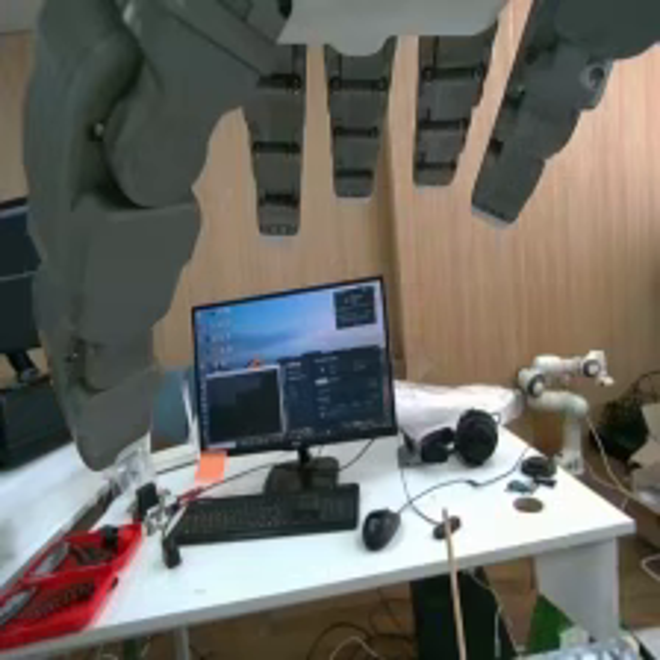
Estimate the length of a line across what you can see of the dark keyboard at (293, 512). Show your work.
Real size ≈ 43.5 cm
Endpoints: (176, 524), (358, 506)
Size in pixels = sqrt((358 - 176)^2 + (524 - 506)^2) = 183 px
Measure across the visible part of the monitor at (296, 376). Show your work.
Real size ≈ 52.8 cm
Endpoints: (199, 385), (389, 368)
Size in pixels = sqrt((389 - 199)^2 + (385 - 368)^2) = 191 px
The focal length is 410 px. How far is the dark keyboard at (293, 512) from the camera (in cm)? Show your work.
Depth = focal length * real size / size in pixels = 410 * 43.5 / 183 = 97.5 cm
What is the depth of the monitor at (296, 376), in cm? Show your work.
Depth = focal length * real size / size in pixels = 410 * 52.8 / 191 = 113.3 cm
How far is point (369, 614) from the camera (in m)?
1.79
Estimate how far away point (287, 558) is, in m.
0.81
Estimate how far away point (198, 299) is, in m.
2.85
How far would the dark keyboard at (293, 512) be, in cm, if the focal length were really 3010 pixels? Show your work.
Depth = focal length * real size / size in pixels = 3010 * 43.5 / 183 = 715.5 cm
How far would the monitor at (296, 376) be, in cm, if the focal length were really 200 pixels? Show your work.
Depth = focal length * real size / size in pixels = 200 * 52.8 / 191 = 55.3 cm
